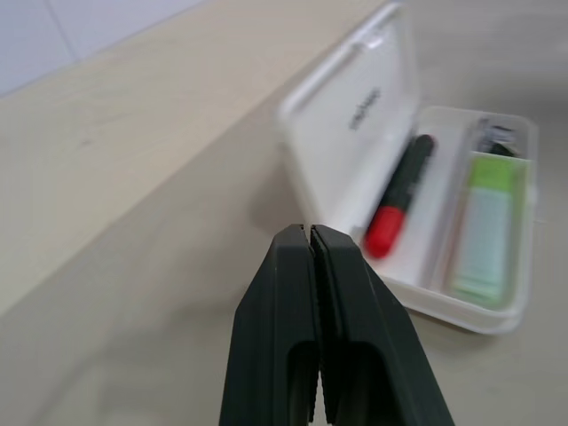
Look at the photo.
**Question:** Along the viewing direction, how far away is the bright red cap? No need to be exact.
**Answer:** 8 in

